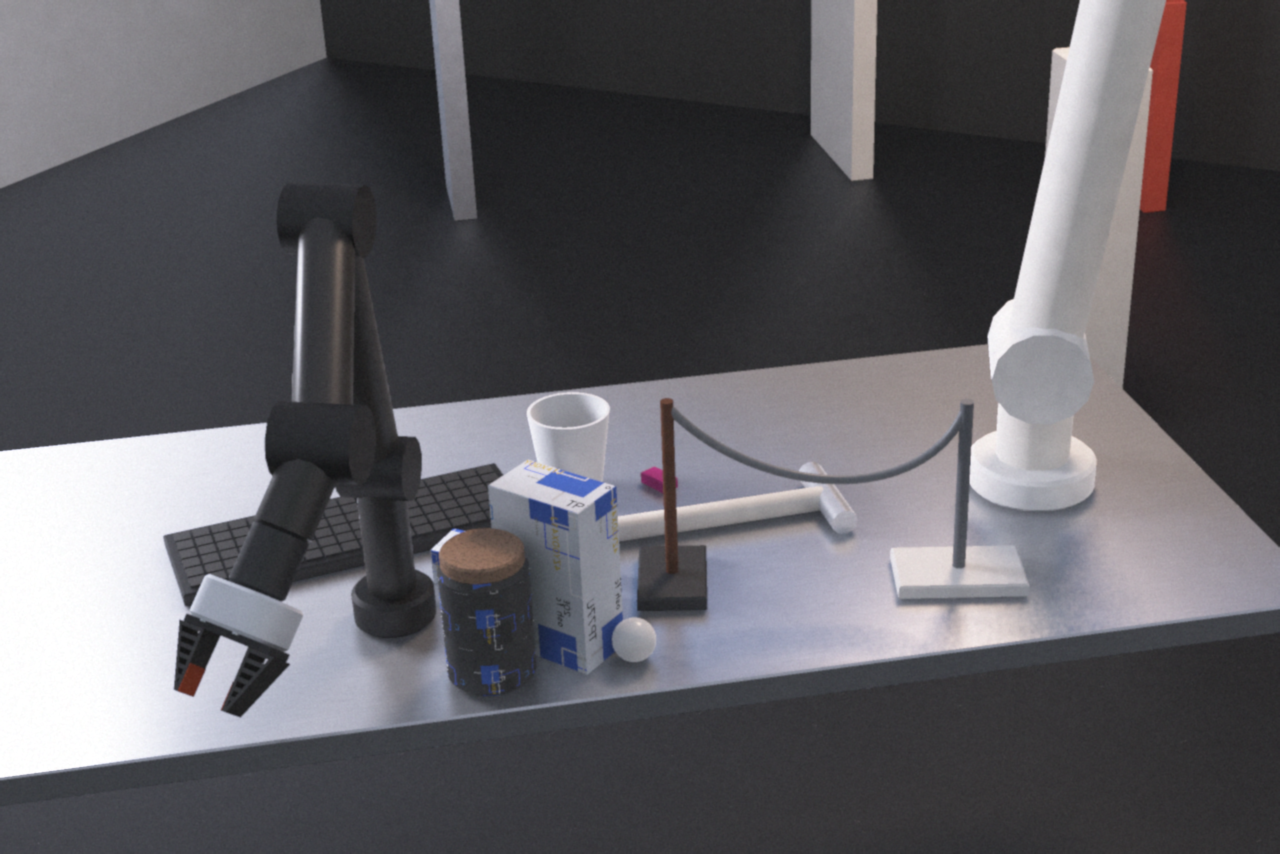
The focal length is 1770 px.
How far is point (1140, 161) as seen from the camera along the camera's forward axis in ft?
9.76

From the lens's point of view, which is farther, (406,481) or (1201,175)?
(1201,175)

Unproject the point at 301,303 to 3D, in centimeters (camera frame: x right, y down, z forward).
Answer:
(-26.2, -9.6, 136.7)

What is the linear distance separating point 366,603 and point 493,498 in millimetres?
177

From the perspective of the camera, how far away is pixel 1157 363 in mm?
3531

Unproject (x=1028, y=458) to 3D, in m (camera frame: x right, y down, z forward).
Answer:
(0.398, 0.032, 1.810)

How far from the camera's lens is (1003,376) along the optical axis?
1.75 meters

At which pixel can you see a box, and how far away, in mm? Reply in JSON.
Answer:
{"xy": [565, 558], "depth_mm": 1534}

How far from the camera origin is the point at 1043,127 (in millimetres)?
4789

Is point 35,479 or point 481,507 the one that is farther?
point 35,479

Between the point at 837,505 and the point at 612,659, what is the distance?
318 mm

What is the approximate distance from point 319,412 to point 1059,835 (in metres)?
1.37

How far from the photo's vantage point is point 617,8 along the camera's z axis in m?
5.28

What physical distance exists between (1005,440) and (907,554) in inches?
7.59

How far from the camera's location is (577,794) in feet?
7.83

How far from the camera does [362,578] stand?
1674mm

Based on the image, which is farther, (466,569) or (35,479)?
(35,479)

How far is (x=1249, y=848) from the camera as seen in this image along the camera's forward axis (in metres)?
2.24

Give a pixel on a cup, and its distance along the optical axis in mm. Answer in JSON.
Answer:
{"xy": [571, 432], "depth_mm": 1801}
